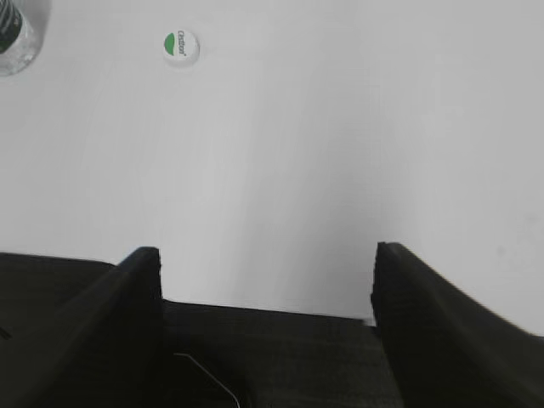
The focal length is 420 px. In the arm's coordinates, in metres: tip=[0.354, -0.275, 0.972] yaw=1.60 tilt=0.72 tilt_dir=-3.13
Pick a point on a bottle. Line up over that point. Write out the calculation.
Bottle: at (19, 44)
Going straight down, the gripper lands at: (260, 300)
Error right in the picture ≈ -0.195 m
Error up in the picture ≈ 0.203 m
Picture right, in the arm's axes = (cos(yaw), sin(yaw)) = (cos(1.60), sin(1.60)) = (-0.029, 1.000)
Picture up, in the arm's axes = (-sin(yaw), cos(yaw)) = (-1.000, -0.029)
Move = error right × picture right + error up × picture up = -0.195 × (-0.029, 1.000) + 0.203 × (-1.000, -0.029) = (-0.197, -0.201) m
Goal = tip + move = (0.354, -0.275) + (-0.197, -0.201) = (0.157, -0.476) m
Distance to move = √((-0.197)² + (-0.201)²) = 0.281 m
Already lined up (within 0.02 m)? 0.281 ≥ 0.02, so no
